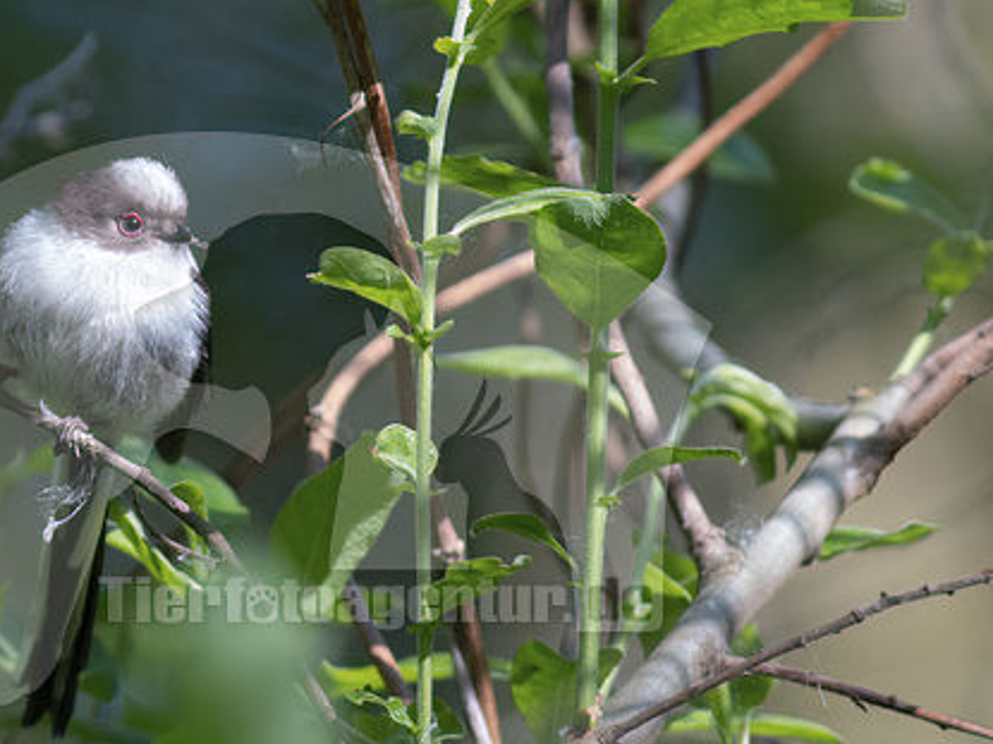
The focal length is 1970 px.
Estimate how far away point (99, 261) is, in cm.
48.0
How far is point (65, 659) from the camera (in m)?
0.463
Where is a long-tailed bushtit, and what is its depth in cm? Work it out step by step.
Pixel: (96, 369)
Endpoints: (53, 728), (120, 163)
Size in pixels = sqrt((120 - 53)^2 + (728 - 163)^2) = 569 px
True size: about 13.5 cm
Depth = focal length * true size / size in pixels = 1970 * 13.5 / 569 = 46.7 cm
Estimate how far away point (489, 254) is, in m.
0.478
